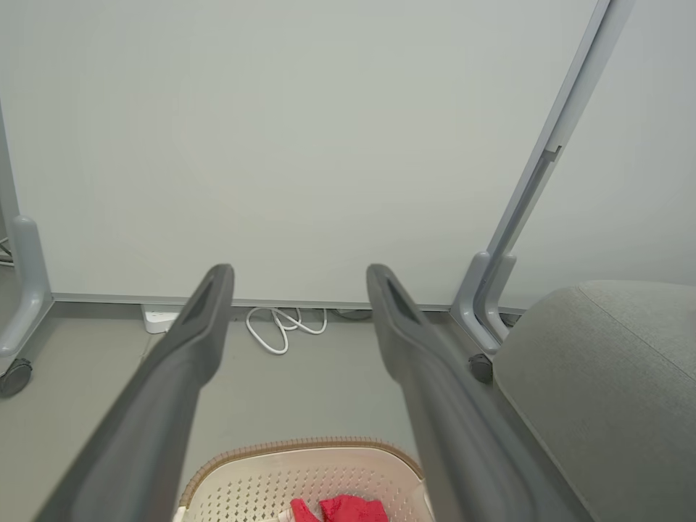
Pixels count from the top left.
Which is at a greater distance from the camera, the spot at (238, 203) or the spot at (383, 222)? Answer in a sentence.
The spot at (383, 222) is more distant.
So how far away from us is the spot at (130, 188) in this picture? Tell me briefly.
Maybe 22.4 inches.
Compute the depth of the spot at (156, 38) in camera coordinates. Tell me briefly.
About 18.5 inches from the camera.
Estimate, in the real 3D scene, the distance from the spot at (383, 222) to the spot at (523, 401). Tell me briefly.
Best guess: 15.6 inches.
distance from camera to the spot at (523, 401)? Tell me briefly.
23.8 inches or so.
What distance is the spot at (312, 395) from the camera at? Tell me briefly.
About 26.9 inches.
